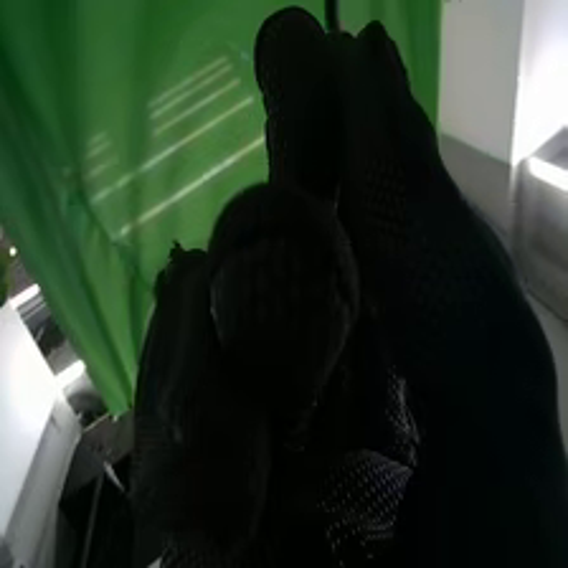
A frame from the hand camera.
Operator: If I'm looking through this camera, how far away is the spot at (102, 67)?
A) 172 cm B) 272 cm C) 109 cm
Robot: C)
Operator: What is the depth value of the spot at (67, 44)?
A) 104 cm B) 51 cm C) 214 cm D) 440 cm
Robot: A)
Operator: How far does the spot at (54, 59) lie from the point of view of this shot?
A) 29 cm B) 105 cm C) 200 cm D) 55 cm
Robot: B)
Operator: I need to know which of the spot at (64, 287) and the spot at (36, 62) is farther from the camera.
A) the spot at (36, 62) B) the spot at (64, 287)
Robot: B)
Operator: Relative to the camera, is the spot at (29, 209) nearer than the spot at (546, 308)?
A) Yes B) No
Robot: A)
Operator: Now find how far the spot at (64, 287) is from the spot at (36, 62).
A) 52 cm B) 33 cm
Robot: A)
